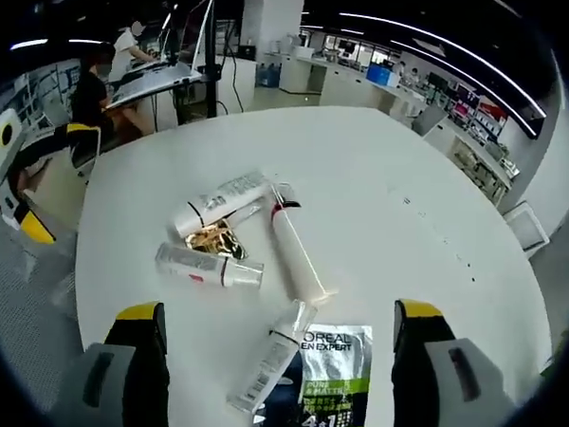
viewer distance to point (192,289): 20 cm
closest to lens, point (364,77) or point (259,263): Point (259,263)
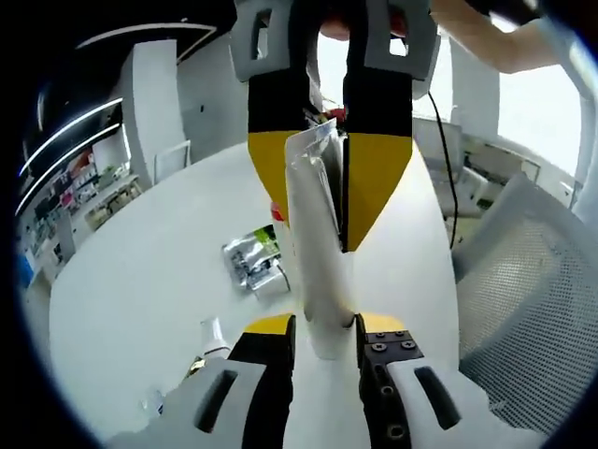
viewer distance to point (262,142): 6 cm
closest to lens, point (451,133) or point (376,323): Point (376,323)
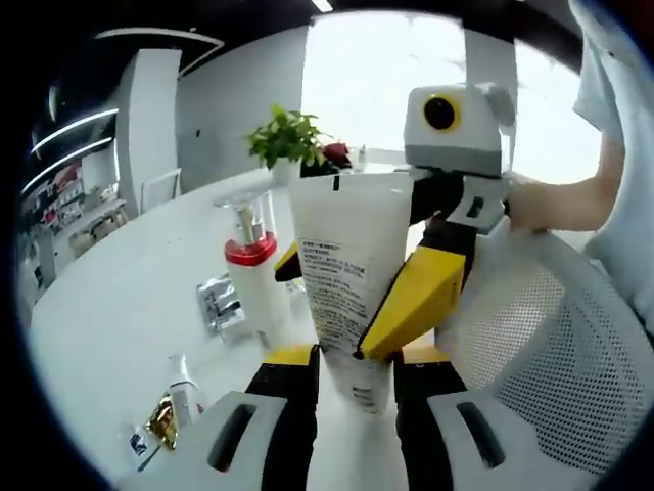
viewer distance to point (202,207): 66 cm
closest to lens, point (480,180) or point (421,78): Point (480,180)
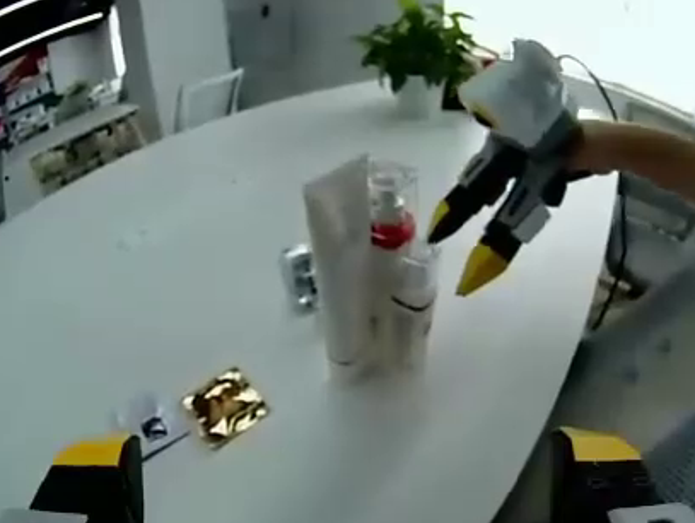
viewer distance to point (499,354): 32 cm
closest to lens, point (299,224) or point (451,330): Point (451,330)
